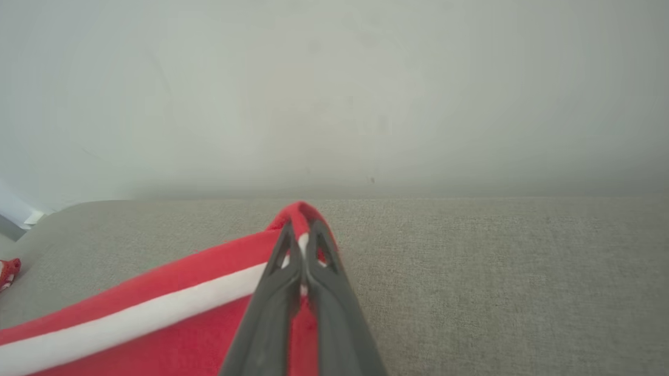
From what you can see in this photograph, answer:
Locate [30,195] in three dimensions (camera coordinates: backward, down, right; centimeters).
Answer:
(-77.2, 1.7, -87.2)

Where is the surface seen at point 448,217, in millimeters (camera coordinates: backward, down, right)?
(-239, 24, 90)

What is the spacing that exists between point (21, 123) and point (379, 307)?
2.560 ft

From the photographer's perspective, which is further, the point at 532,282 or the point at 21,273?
the point at 21,273

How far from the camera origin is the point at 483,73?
0.976 feet

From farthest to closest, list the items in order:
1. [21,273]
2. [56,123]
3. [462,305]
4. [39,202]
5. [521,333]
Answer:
[39,202] → [56,123] → [21,273] → [462,305] → [521,333]

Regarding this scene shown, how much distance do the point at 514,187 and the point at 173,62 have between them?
44.3cm

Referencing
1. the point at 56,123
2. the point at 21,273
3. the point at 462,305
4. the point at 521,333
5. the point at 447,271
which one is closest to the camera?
the point at 521,333

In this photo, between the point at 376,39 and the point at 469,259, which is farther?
the point at 376,39

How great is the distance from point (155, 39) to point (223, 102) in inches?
4.10

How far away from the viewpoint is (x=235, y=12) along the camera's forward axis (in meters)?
0.32

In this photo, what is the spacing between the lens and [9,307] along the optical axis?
0.943 feet

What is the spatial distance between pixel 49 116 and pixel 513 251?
737 mm

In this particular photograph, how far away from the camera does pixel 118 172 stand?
57.0 centimetres

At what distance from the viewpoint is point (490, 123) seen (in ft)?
1.06

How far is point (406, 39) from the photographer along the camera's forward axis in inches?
11.65

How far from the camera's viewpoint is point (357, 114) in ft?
1.17

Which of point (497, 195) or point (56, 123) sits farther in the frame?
point (56, 123)

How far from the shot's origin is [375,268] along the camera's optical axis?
215 millimetres

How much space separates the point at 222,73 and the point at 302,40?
0.11 m

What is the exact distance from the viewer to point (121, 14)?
351 mm

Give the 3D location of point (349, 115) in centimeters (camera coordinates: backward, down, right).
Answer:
(-36.1, -8.4, 1.7)

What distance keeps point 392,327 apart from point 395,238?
7.6 centimetres
